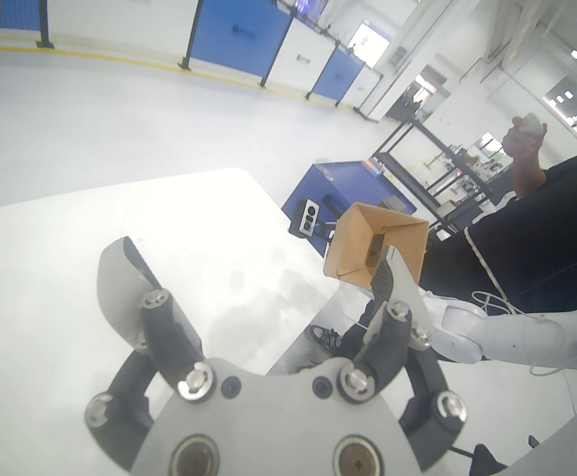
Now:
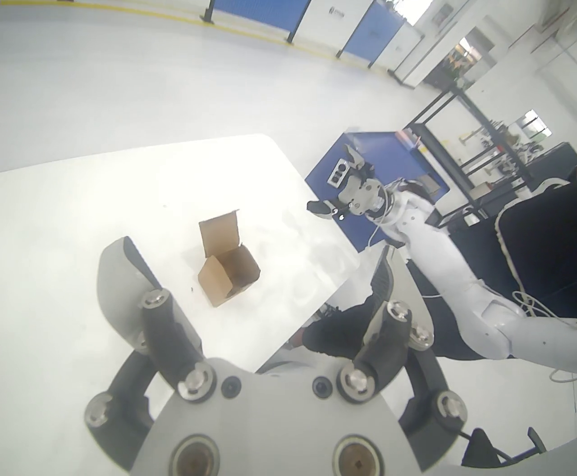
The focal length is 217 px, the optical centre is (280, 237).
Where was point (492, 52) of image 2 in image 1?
[446, 85]
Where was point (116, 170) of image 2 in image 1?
[93, 208]
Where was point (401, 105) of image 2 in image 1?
[367, 137]
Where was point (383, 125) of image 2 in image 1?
[350, 156]
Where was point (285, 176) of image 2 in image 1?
[261, 206]
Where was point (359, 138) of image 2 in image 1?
[328, 168]
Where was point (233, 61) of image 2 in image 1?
[211, 103]
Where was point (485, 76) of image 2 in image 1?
[441, 106]
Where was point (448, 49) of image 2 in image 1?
[405, 85]
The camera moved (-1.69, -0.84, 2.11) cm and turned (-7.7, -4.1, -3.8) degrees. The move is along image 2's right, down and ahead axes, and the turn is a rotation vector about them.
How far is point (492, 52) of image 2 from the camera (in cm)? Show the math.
In image 1: (446, 85)
Lens distortion: too large to triangulate
Depth ≈ 417.7 cm
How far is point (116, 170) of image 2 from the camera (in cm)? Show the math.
In image 1: (93, 208)
Lens distortion: too large to triangulate
Depth ≈ 48.5 cm
